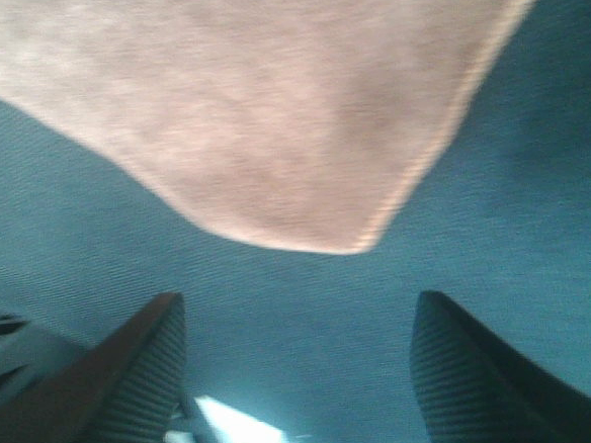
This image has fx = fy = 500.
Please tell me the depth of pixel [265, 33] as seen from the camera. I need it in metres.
0.170
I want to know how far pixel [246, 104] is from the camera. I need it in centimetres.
18.7
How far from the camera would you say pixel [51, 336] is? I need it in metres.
0.322
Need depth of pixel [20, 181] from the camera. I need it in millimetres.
246
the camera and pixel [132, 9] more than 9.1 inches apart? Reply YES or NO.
NO
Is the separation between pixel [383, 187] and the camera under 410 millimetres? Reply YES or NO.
YES
